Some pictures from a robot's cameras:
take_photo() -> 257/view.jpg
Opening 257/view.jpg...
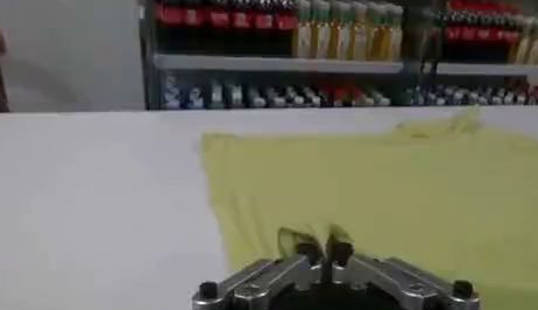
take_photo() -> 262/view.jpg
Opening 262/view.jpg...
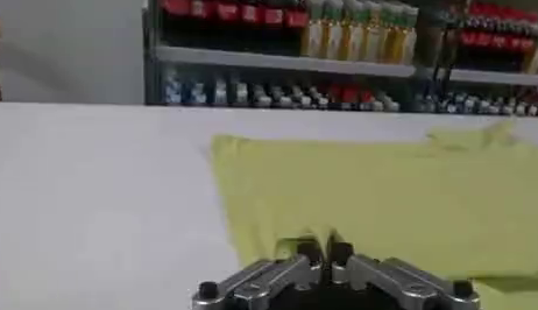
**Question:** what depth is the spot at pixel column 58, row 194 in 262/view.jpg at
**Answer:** Roughly 31.2 cm.

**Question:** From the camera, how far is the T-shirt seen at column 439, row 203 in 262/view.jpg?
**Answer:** Roughly 35.3 cm.

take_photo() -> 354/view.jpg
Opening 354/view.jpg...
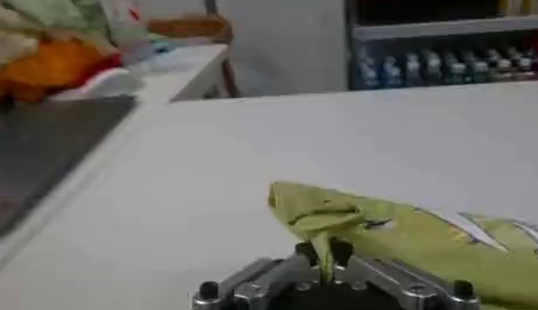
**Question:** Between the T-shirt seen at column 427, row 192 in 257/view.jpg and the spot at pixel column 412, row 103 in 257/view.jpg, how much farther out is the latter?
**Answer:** Roughly 102.1 cm.

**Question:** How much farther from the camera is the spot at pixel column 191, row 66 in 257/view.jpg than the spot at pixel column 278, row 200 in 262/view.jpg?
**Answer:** 95.1 cm.

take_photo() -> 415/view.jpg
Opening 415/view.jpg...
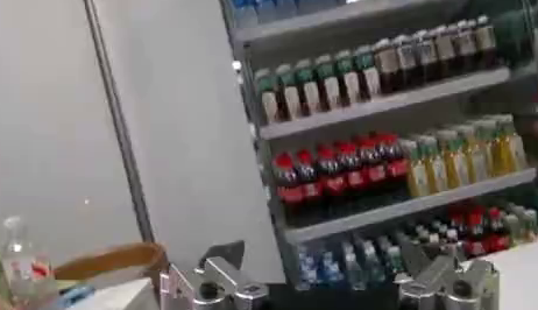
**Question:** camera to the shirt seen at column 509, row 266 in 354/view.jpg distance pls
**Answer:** Roughly 25.6 cm.

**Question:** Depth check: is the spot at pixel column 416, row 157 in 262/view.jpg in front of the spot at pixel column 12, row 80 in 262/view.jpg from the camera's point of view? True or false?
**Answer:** True.

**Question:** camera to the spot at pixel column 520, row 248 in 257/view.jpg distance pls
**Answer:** Roughly 30.3 cm.

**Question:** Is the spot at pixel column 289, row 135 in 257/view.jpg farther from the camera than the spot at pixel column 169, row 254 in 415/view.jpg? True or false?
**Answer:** False.

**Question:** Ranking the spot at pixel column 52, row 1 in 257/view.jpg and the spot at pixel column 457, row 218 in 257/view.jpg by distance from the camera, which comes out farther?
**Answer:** The spot at pixel column 52, row 1 in 257/view.jpg.

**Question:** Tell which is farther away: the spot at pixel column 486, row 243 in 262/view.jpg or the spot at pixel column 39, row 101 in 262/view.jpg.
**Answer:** The spot at pixel column 39, row 101 in 262/view.jpg.

